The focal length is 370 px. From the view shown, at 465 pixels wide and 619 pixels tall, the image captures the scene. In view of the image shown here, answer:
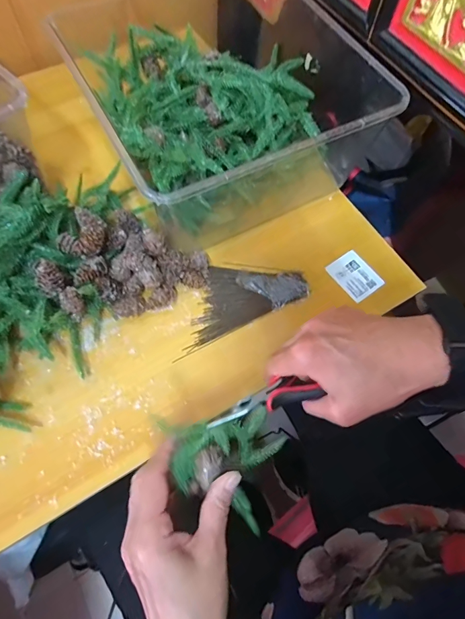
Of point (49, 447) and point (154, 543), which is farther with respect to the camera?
point (49, 447)

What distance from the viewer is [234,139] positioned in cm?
44.6

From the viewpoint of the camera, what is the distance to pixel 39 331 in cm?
37.9

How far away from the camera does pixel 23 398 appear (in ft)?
1.256

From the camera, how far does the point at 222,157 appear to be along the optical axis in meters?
0.437

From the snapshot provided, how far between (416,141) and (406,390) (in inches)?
23.25

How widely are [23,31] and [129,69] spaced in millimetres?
224

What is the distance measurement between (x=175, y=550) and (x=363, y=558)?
192mm

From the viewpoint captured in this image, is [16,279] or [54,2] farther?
[54,2]

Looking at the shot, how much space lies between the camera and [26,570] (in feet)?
2.248

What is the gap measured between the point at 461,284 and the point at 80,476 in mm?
762

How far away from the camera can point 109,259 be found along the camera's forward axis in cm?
41.8

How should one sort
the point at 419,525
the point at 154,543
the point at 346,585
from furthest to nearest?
the point at 419,525 > the point at 346,585 > the point at 154,543

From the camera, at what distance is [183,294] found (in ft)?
1.443

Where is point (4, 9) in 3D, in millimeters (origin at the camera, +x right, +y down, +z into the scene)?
(-314, -413, 515)

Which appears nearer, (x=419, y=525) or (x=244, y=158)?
(x=419, y=525)

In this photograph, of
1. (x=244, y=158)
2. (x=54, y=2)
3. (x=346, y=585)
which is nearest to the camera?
(x=346, y=585)

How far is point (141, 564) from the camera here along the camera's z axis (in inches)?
9.82

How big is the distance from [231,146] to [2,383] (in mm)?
367

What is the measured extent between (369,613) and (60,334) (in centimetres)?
37.1

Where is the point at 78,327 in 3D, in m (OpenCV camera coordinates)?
(-0.168, 0.020, 0.411)

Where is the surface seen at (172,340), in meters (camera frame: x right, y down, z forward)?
(-0.067, 0.034, 0.417)

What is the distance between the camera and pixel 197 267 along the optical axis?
434 mm
